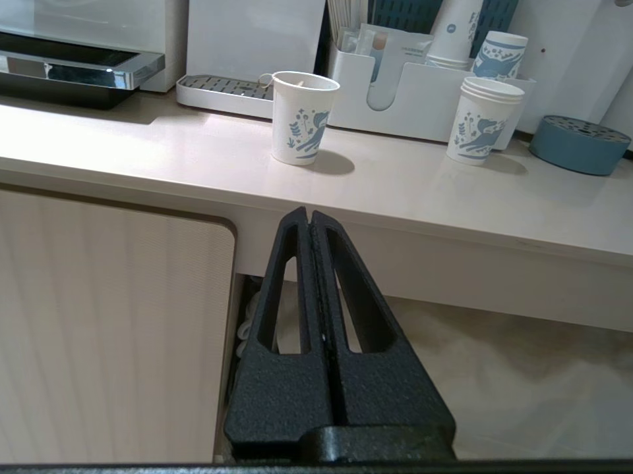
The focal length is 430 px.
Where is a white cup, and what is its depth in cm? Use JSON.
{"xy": [305, 91], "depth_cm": 43.7}
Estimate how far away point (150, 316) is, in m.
0.51
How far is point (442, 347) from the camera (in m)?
0.70
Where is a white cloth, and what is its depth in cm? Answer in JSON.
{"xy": [557, 389], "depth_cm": 68.8}
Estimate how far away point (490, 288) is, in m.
0.47
